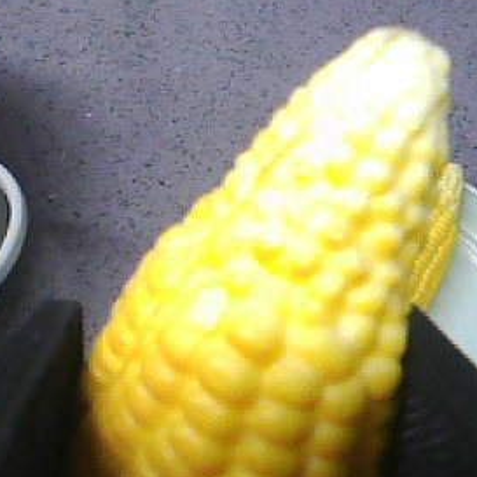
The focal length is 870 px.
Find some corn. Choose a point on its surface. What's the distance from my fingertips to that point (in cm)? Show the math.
Where the fingertips would meet: pixel (229, 367), depth ~ 12.0 cm
Corn: pixel (243, 369), depth ~ 9.4 cm
Ahead = object depth - fingertip depth = 9.4 - 12.0 = -2.6 cm
Right of the fingertips ~ 0.2 cm
Down from the fingertips ~ -0.6 cm
Total distance = sqrt(ahead**2 + right**2 + down**2) = sqrt((-2.6)**2 + 0.2**2 + (-0.6)**2) = 2.7 cm
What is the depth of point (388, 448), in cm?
8.1
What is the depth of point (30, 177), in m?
0.480
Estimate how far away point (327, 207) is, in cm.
10.1
